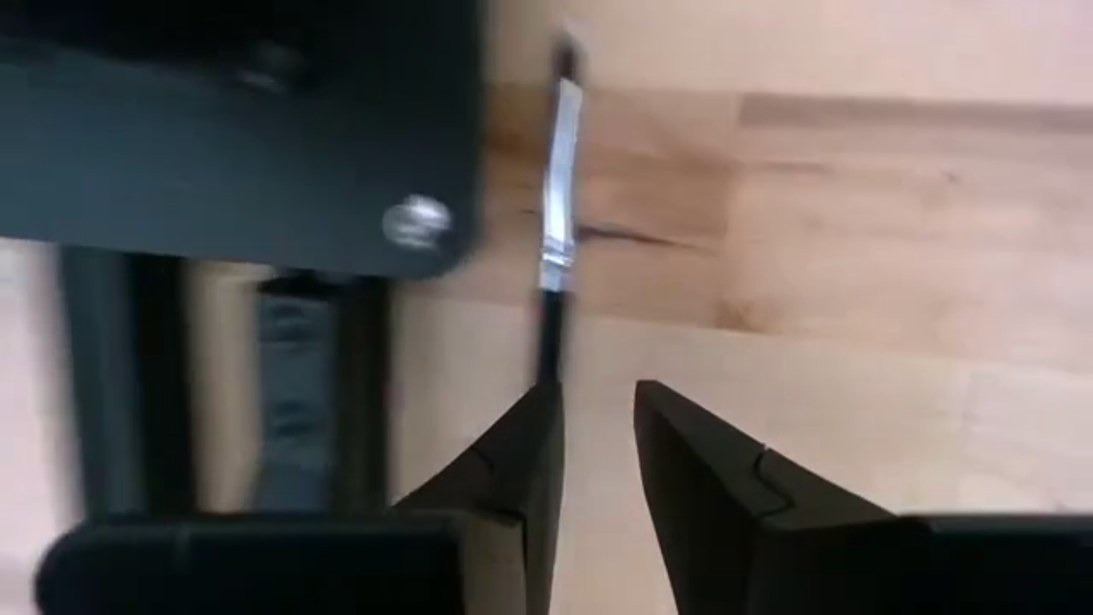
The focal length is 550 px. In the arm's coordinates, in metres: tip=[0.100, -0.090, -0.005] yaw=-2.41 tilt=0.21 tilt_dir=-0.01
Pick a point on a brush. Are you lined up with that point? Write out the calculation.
Brush: at (552, 257)
Spot straight below the gripper: (607, 378)
Gap right in the picture ≈ -0.013 m
Gap up in the picture ≈ 0.028 m
Picture right, in the arm's axes = (cos(yaw), sin(yaw)) = (cos(-2.41), sin(-2.41)) = (-0.744, -0.668)
Picture up, in the arm's axes = (-sin(yaw), cos(yaw)) = (0.668, -0.744)
Move = gap right × picture right + gap up × picture up = -0.013 × (-0.744, -0.668) + 0.028 × (0.668, -0.744) = (0.028, -0.012) m
Target = tip + move = (0.100, -0.090) + (0.028, -0.012) = (0.128, -0.102) m
Distance to move = √(0.028² + (-0.012)²) = 0.030 m
Lined up (within 0.02 m)? 0.030 ≥ 0.02, so no
